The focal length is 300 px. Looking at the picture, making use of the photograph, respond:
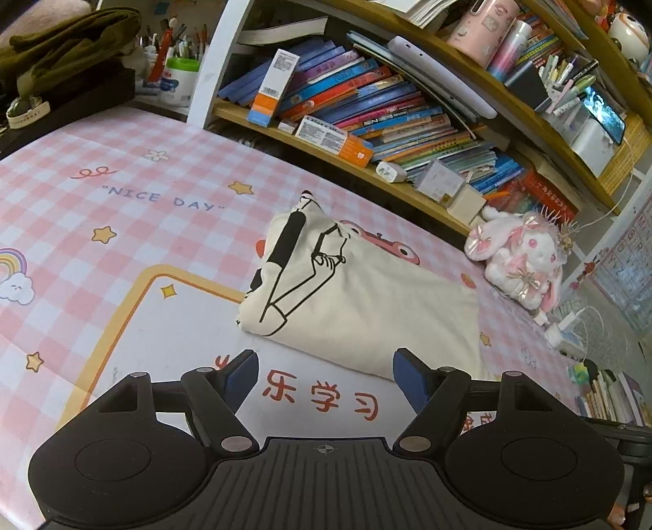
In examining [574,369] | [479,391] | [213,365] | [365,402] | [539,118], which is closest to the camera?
[479,391]

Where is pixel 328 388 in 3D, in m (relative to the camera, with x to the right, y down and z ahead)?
(0.001, 0.085, 0.231)

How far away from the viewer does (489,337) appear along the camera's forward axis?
399mm

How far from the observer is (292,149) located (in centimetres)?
56.0

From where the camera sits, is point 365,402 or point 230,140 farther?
point 230,140

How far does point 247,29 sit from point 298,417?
1.975 ft

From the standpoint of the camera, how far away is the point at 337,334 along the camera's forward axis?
22.4 centimetres

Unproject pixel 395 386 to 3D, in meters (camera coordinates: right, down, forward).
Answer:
(0.062, 0.095, 0.258)

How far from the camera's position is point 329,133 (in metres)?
0.501

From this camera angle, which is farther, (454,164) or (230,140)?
(454,164)

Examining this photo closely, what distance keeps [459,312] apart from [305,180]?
31.8 centimetres

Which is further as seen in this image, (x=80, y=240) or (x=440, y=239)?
(x=440, y=239)

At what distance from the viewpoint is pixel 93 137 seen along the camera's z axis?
32.2 centimetres

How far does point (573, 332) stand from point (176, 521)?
2.444ft

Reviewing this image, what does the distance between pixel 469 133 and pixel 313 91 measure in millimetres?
322

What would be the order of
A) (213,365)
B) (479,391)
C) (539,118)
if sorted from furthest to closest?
(539,118) → (213,365) → (479,391)

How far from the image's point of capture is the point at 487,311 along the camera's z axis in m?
0.455

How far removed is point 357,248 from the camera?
11.55 inches

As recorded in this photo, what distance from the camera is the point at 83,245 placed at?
0.209 m

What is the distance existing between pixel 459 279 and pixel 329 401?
1.161 feet

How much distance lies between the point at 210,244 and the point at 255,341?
4.55 inches

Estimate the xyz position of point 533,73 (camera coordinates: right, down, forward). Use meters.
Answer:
(0.357, -0.360, 0.342)

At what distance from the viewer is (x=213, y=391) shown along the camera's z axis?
8.2 cm
